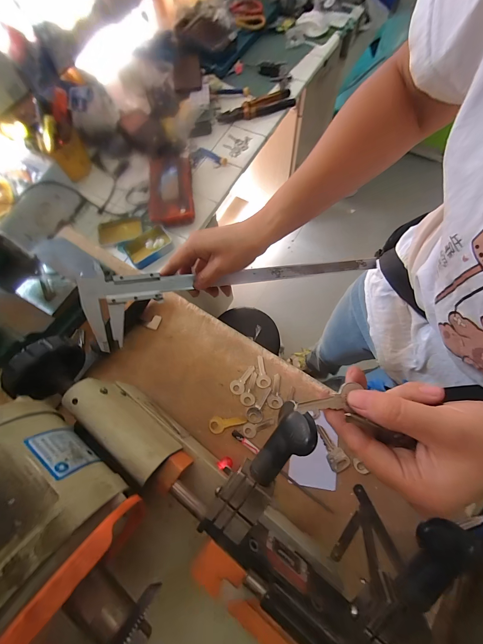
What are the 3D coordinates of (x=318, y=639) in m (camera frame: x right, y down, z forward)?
(0.049, 0.203, 0.162)

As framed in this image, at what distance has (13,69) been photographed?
585 mm

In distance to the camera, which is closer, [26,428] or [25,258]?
[26,428]

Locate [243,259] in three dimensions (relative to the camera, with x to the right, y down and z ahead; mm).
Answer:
(3, -63, 274)

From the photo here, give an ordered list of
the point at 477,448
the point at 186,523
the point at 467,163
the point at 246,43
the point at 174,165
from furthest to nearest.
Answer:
the point at 246,43, the point at 174,165, the point at 186,523, the point at 467,163, the point at 477,448

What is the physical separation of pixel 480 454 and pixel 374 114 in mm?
295

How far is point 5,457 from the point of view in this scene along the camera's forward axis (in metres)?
0.17

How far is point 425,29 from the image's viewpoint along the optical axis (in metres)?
0.21

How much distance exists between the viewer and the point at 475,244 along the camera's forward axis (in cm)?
18.9

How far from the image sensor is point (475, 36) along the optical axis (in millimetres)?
184

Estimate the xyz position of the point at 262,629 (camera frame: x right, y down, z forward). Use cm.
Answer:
(1.5, 21.1, 17.5)

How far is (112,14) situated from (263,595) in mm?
1140

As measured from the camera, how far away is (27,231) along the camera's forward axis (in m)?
0.56

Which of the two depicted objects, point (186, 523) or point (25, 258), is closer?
point (186, 523)

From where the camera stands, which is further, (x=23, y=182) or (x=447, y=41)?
(x=23, y=182)

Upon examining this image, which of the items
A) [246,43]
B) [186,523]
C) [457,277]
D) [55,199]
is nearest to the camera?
[457,277]

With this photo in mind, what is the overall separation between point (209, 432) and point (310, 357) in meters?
0.84

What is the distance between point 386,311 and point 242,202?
1.22 m

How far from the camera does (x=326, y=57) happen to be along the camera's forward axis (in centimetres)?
78.6

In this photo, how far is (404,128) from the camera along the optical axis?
26.6 centimetres

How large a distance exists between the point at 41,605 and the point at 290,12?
1.32 meters

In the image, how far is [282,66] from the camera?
76.1 centimetres
